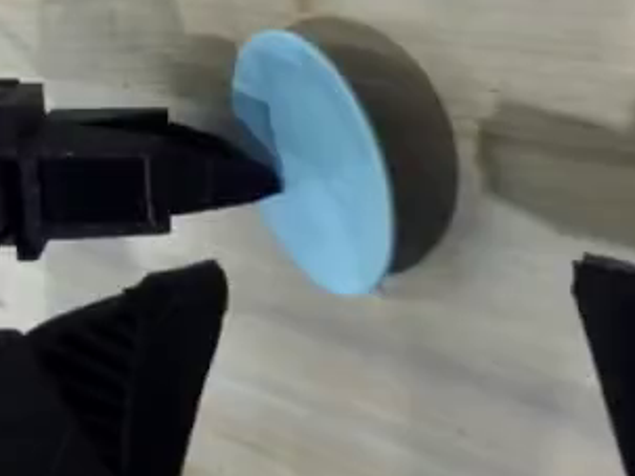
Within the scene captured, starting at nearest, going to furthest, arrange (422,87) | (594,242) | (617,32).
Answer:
(617,32)
(594,242)
(422,87)

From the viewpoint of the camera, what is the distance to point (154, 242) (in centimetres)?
44.6

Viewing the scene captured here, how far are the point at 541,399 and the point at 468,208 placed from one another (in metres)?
0.09

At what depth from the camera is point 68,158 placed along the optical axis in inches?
11.69

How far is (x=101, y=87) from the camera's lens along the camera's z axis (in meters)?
0.42

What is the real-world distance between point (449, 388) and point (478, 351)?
0.094 feet

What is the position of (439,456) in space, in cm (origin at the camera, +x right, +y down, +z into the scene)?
(5.8, 10.4, 36.4)

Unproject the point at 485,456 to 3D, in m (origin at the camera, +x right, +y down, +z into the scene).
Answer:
(0.076, 0.099, 0.345)

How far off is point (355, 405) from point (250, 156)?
0.14 meters

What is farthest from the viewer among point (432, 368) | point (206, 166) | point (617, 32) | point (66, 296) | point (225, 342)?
point (66, 296)

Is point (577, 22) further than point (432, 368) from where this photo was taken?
No

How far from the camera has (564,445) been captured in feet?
1.03

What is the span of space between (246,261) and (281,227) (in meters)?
0.05

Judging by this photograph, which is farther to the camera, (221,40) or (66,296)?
(66,296)

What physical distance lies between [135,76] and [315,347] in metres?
0.17

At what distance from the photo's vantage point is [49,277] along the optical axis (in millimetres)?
535

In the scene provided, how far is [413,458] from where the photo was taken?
376mm

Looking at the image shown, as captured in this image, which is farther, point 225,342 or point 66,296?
point 66,296

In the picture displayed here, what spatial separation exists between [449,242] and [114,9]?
0.690 ft

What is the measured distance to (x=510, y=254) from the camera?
0.30m

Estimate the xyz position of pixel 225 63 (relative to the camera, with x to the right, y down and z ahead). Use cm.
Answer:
(-4.2, -8.1, 36.0)

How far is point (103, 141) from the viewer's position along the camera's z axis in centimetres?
30.4

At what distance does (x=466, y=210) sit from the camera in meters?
0.30
